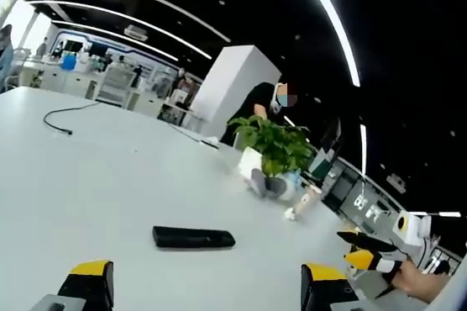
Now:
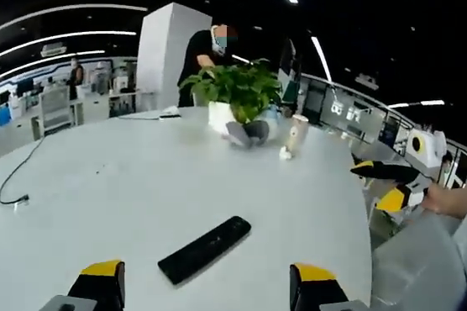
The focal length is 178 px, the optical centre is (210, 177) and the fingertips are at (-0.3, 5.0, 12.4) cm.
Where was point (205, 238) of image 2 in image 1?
[198, 232]
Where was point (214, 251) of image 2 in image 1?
[201, 243]
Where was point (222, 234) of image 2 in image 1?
[212, 237]
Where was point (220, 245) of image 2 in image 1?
[207, 242]
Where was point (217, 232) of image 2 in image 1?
[209, 234]
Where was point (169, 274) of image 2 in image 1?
[159, 238]
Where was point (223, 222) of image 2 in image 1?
[217, 230]
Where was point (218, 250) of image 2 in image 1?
[204, 244]
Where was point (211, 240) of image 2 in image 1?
[202, 236]
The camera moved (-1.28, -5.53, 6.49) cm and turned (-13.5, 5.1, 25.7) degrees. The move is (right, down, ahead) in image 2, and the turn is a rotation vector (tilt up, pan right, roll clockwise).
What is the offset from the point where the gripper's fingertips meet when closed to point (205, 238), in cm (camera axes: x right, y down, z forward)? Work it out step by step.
Match in image 1: (198, 232)
Lens distortion: small
With the camera's turn undone = (198, 232) rotated by (13.5, -5.1, -25.7) degrees = (198, 193)
Shift in y = 193 - 238 = -45 px
Pixels from centre = 193 - 177 = 16 px
Depth = (focal length * move down - pixels from centre * move ahead) / shift = (178 * (-5.53) - 16 * 6.49) / (-45) = (-984.34 - 103.84) / (-45) = -1088.18 / (-45) = 24.2 cm
Right of the camera ~ -0.7 cm
Down from the camera ~ 8.7 cm
From the fingertips = (right, down, depth) - fingertips = (-0.7, 8.7, 24.2) - (-0.3, 5.0, 12.4) = (-0.4, 3.7, 11.8) cm
Would closing now pinch that exact spot? no
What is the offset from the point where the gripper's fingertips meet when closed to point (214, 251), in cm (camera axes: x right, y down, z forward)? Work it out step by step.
Match in image 1: (201, 243)
Lens distortion: small
With the camera's turn undone = (201, 243) rotated by (13.5, -5.1, -25.7) degrees = (205, 201)
Shift in y = 201 - 251 = -50 px
Pixels from centre = 201 - 177 = 24 px
Depth = (focal length * move down - pixels from centre * move ahead) / shift = (178 * (-5.53) - 24 * 6.49) / (-50) = (-984.34 - 155.76) / (-50) = -1140.1 / (-50) = 22.8 cm
Right of the camera ~ 0.6 cm
Down from the camera ~ 10.2 cm
From the fingertips = (right, down, depth) - fingertips = (0.6, 10.2, 22.8) - (-0.3, 5.0, 12.4) = (0.9, 5.2, 10.4) cm
Would closing now pinch that exact spot? no
